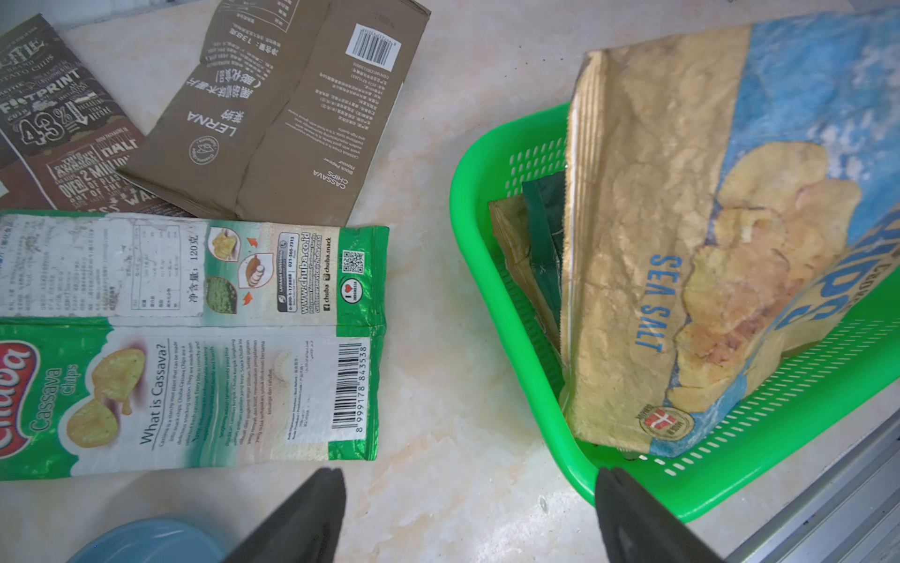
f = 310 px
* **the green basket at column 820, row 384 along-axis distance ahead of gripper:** 0.109 m.
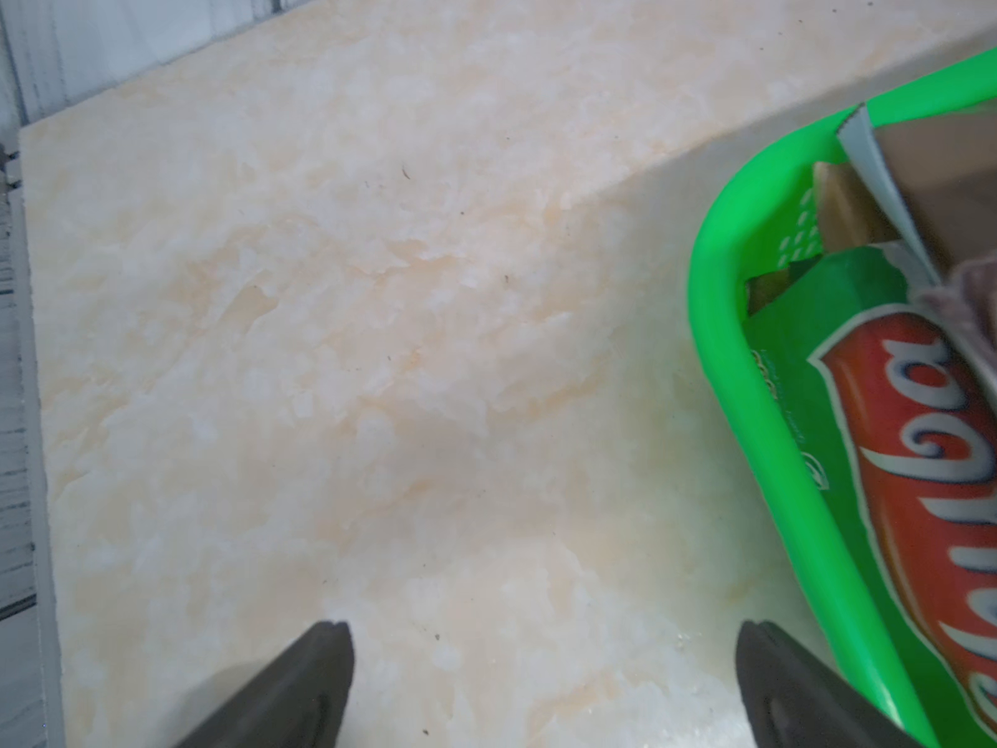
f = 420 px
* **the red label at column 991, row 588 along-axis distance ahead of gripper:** 0.018 m.
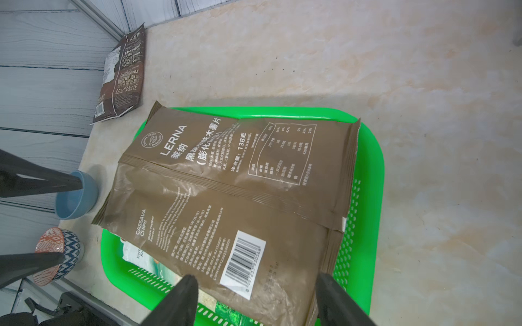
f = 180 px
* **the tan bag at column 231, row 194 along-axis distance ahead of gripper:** 0.106 m.
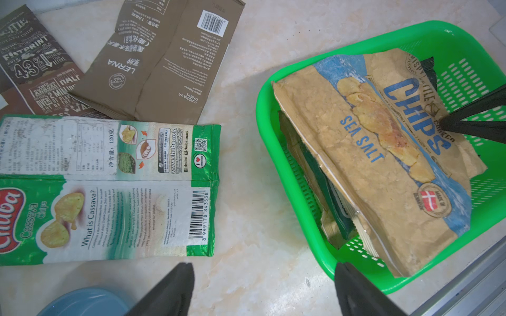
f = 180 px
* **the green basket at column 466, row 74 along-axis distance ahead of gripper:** 0.251 m.
